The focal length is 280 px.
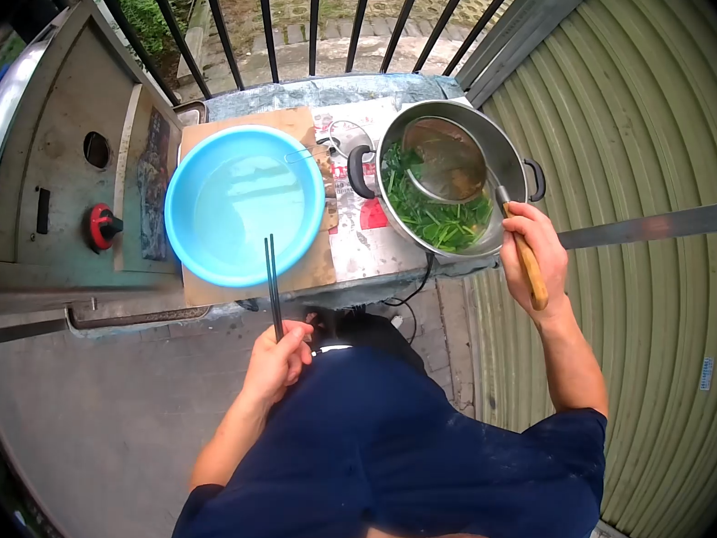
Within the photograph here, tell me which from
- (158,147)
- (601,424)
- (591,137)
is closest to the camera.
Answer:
(601,424)

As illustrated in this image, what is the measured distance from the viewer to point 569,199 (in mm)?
702

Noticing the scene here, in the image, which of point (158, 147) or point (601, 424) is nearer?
point (601, 424)

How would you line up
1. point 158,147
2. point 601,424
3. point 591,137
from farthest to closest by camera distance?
point 591,137
point 158,147
point 601,424

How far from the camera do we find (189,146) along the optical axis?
23.52 inches

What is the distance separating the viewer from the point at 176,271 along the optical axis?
0.56m

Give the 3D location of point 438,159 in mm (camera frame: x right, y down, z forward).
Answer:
(182, -250, 592)

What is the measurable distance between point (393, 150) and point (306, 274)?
0.34 m

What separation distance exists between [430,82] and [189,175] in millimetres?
739

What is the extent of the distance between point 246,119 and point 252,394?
26.04 inches

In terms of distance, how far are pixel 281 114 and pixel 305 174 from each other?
9.58 inches

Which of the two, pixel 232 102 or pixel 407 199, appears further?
pixel 232 102

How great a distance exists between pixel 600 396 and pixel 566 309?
16.1cm

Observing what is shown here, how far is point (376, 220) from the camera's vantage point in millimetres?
683

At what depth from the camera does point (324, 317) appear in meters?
1.43

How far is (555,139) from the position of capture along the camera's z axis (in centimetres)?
68.5

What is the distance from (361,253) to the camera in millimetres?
680

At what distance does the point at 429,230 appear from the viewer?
0.58m

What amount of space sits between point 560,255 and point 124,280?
0.64 meters

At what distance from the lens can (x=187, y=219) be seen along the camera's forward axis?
54.5 centimetres

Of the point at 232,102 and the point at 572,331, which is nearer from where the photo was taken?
the point at 572,331

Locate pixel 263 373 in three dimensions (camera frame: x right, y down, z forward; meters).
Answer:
(-0.132, 0.144, 0.355)

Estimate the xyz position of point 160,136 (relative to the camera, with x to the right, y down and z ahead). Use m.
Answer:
(-0.466, -0.305, 0.478)
